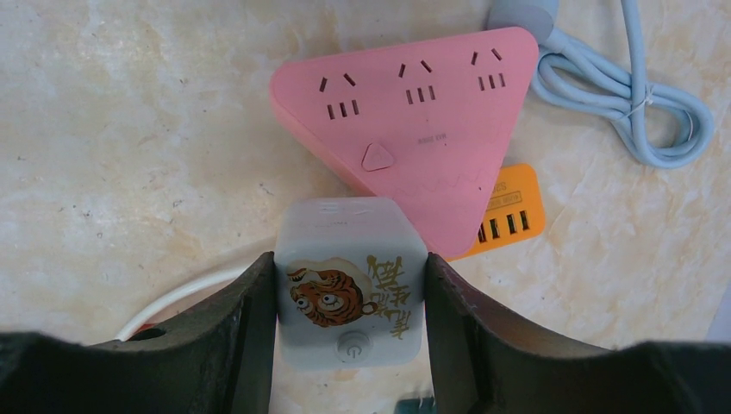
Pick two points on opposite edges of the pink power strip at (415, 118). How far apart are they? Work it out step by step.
True span ≈ 12.5 cm
Edges: (277, 70), (506, 150)
Span in the image = √((506 - 277)² + (150 - 70)²) = 243 px
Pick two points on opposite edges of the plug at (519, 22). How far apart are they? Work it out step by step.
True span ≈ 3.6 cm
Edges: (487, 22), (553, 22)
Span in the image = 553 - 487 = 66 px
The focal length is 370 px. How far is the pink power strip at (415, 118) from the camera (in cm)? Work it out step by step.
Depth = focal length · true span / span in the image = 370 · 12.5 / 243 = 19.0 cm
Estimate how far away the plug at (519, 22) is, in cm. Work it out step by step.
Depth = focal length · true span / span in the image = 370 · 3.6 / 66 = 20.2 cm
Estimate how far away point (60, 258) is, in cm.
21.1
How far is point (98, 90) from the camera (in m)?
0.188
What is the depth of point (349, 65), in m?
0.185
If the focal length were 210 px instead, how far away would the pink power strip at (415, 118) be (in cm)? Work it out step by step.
Depth = focal length · true span / span in the image = 210 · 12.5 / 243 = 10.8 cm
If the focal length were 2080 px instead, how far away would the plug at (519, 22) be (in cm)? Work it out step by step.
Depth = focal length · true span / span in the image = 2080 · 3.6 / 66 = 113.5 cm
